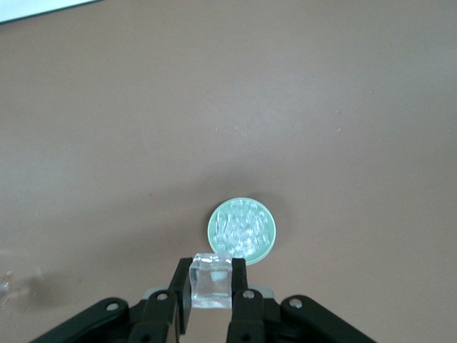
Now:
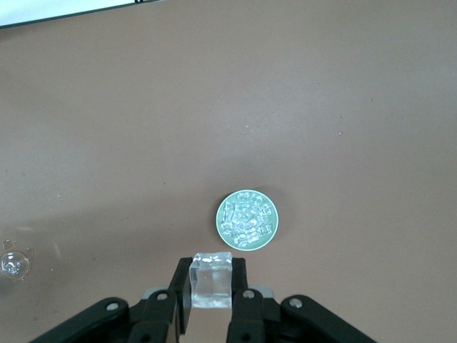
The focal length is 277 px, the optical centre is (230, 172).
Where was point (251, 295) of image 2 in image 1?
on the gripper
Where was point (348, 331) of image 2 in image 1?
on the gripper
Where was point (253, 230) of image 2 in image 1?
[249, 241]
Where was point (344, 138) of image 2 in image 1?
[344, 135]
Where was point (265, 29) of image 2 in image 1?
[251, 19]
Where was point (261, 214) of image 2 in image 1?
[257, 222]
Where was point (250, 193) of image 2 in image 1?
[244, 201]
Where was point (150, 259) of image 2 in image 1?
[140, 277]
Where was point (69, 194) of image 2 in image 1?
[48, 212]
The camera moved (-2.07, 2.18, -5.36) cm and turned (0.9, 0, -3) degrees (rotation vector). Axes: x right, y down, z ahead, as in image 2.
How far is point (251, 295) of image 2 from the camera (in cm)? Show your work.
Same point in image 1: it moves with the camera, so can't triangulate
Estimated depth ≈ 11.6 cm
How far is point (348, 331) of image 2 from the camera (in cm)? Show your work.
Same point in image 1: it moves with the camera, so can't triangulate
Estimated depth ≈ 9.2 cm
